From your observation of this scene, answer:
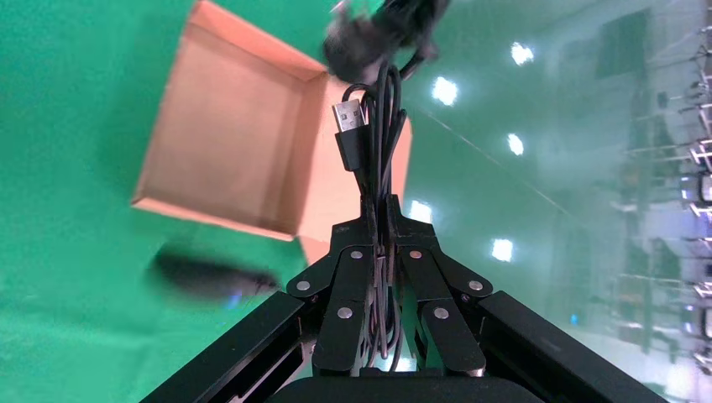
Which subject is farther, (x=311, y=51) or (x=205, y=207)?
(x=311, y=51)

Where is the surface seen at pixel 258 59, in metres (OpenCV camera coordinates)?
(-0.131, -0.192, 0.478)

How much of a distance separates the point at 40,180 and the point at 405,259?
0.381 m

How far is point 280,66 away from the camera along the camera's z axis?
494mm

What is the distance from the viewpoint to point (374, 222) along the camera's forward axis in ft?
0.461

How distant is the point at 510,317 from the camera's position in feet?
0.293

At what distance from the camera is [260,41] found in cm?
45.4

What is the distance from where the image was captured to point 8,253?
31.8 cm

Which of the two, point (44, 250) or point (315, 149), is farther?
point (315, 149)

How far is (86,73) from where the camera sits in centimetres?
36.1

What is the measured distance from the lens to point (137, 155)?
384 mm

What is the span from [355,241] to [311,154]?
0.359 m

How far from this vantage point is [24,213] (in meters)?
0.326

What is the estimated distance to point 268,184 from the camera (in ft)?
1.560

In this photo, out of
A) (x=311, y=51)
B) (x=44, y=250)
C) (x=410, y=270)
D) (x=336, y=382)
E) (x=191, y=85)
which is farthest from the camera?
(x=311, y=51)

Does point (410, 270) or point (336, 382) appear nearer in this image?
point (336, 382)

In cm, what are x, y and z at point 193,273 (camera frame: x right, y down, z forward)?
(-18.6, 7.7, 41.1)

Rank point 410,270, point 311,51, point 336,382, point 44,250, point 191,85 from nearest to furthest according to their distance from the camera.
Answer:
1. point 336,382
2. point 410,270
3. point 44,250
4. point 191,85
5. point 311,51

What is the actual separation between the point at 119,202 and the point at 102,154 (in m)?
0.050

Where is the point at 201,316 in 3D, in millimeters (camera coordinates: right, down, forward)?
(-178, 126, 415)

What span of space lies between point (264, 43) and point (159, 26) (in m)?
0.115

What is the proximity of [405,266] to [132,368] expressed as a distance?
0.386 m

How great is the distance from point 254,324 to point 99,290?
358 millimetres
